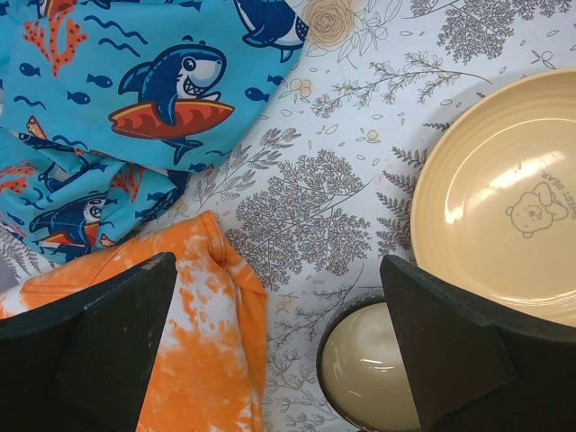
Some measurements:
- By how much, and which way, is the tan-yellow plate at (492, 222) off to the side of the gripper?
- Right: 16.5 cm
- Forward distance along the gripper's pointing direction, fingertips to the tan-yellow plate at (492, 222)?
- Roughly 9.1 cm
